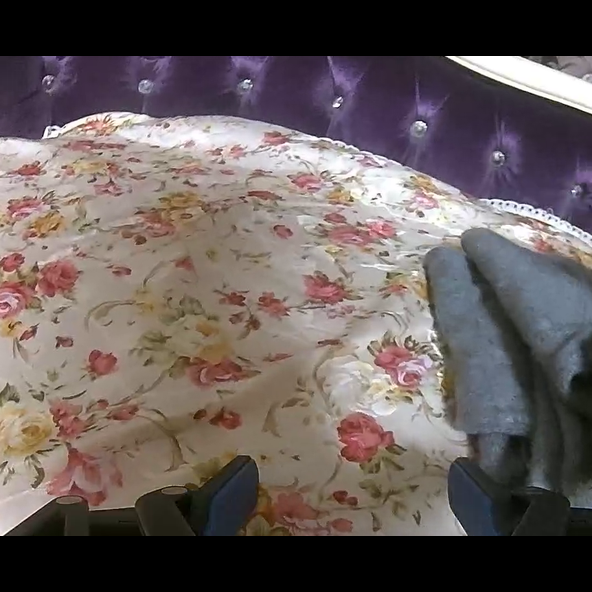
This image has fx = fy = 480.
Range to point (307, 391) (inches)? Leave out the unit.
7.5
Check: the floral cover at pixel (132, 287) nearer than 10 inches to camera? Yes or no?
Yes.
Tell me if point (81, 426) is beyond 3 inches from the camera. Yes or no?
Yes.
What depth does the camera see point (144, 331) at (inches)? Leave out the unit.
7.7
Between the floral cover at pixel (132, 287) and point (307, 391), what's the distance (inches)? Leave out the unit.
3.8
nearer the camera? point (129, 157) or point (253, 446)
point (253, 446)
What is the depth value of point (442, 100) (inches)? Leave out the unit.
18.8
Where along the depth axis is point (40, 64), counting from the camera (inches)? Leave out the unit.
16.1
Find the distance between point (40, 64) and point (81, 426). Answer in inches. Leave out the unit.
17.1
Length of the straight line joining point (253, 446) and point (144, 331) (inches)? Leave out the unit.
2.7
